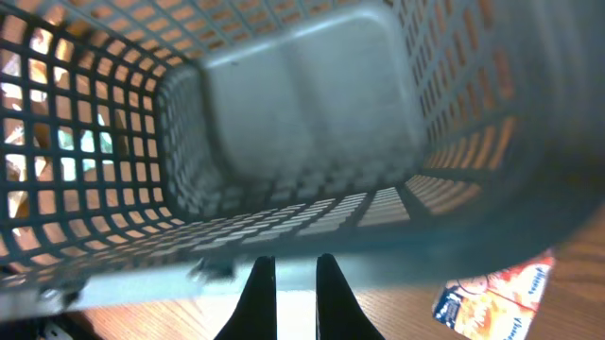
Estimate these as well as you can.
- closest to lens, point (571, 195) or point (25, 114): Point (571, 195).
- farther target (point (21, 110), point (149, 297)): Point (21, 110).
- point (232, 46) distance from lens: 41.9 centimeters.
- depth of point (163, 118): 45.5 centimeters.
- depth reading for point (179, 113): 45.3 centimeters.
